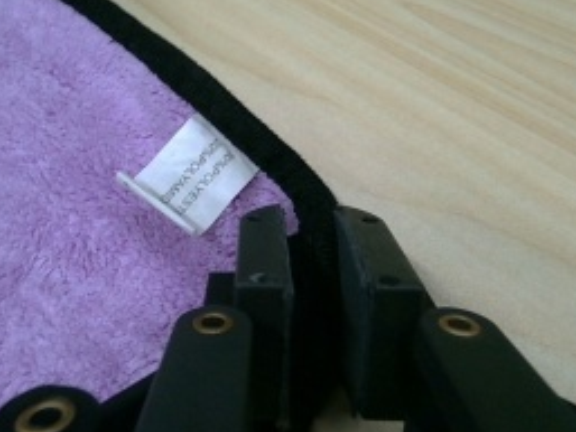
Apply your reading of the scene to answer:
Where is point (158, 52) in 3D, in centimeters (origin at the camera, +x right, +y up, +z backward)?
(-3.7, 4.6, -13.4)

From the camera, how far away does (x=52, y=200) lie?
10.2 centimetres

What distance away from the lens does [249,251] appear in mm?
81

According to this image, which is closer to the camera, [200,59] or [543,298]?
[543,298]

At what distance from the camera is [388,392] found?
0.248 feet

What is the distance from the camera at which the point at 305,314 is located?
9.1cm

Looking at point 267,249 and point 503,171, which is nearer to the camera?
point 267,249

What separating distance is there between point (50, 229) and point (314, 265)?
5.4 cm

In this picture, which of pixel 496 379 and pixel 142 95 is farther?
pixel 142 95

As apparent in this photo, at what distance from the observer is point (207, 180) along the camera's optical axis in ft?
0.34

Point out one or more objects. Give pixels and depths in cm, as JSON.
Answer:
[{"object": "white label", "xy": [191, 175], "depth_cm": 10.4}]

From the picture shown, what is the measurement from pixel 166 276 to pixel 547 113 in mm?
113

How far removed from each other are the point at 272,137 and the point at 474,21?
0.287 feet

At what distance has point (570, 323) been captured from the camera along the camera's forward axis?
0.11 m

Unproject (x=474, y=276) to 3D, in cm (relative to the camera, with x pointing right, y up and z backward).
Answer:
(4.3, -1.4, -11.7)

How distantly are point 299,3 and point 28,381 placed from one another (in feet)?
0.45

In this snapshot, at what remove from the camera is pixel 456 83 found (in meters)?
0.14

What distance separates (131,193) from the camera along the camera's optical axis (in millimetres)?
103
